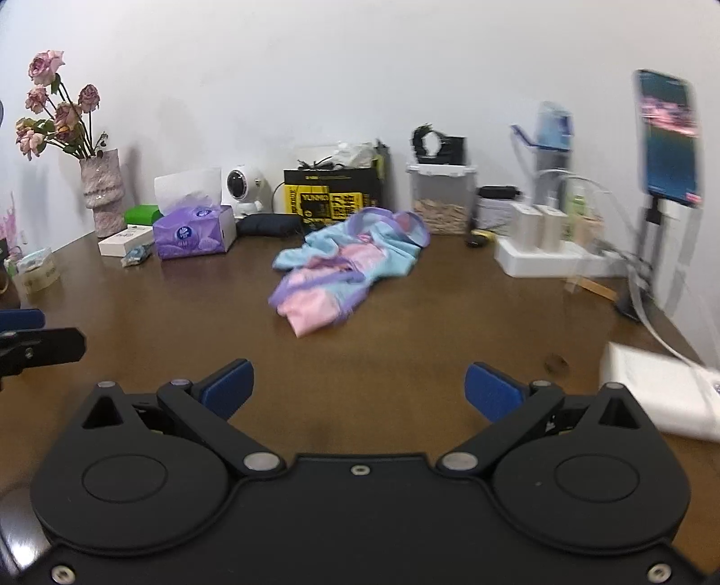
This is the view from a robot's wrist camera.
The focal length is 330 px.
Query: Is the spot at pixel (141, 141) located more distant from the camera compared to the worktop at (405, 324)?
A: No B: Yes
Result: B: Yes
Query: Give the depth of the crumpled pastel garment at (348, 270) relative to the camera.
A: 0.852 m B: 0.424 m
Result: B: 0.424 m
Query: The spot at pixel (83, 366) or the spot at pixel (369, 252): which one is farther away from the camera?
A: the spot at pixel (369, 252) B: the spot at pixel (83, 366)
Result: A: the spot at pixel (369, 252)
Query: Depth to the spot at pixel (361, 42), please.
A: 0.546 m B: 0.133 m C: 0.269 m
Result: A: 0.546 m
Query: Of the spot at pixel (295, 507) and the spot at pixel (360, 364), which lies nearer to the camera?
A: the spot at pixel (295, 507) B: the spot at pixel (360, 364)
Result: A: the spot at pixel (295, 507)
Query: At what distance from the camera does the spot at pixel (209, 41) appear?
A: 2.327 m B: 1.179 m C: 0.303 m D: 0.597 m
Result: D: 0.597 m
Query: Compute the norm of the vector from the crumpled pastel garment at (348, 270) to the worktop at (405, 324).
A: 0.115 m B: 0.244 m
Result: A: 0.115 m
